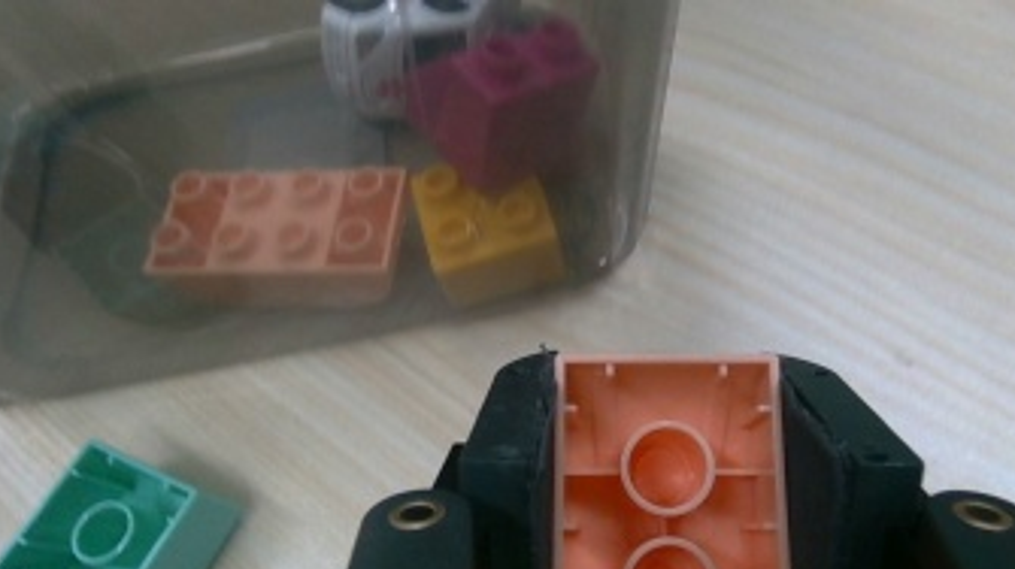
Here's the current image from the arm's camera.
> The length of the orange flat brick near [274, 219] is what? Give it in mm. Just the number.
64
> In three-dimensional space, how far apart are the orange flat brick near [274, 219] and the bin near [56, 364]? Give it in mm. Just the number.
78
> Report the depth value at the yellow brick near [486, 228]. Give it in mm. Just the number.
164
